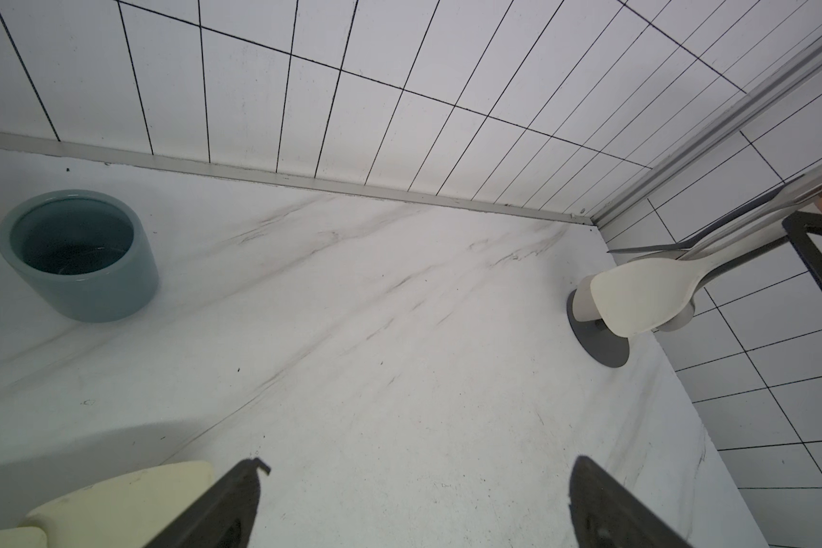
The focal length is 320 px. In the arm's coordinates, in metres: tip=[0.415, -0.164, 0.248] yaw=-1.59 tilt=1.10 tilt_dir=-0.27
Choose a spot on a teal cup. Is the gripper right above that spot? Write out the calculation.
Teal cup: at (76, 253)
Where the gripper would land: (284, 497)
Offset right in the image: about -0.204 m
Offset up in the image: about 0.164 m
Image right, in the arm's axes = (cos(yaw), sin(yaw)) = (cos(-1.59), sin(-1.59)) = (-0.019, -1.000)
Image up, in the arm's axes = (-sin(yaw), cos(yaw)) = (1.000, -0.019)
Move = offset right * image right + offset up * image up = -0.204 * (-0.019, -1.000) + 0.164 * (1.000, -0.019) = (0.168, 0.201) m
Target = tip + move = (0.415, -0.164) + (0.168, 0.201) = (0.583, 0.037) m
Length of the move = sqrt(0.168^2 + 0.201^2) = 0.262 m
Lined up (within 0.02 m)? 0.262 >= 0.02, so no
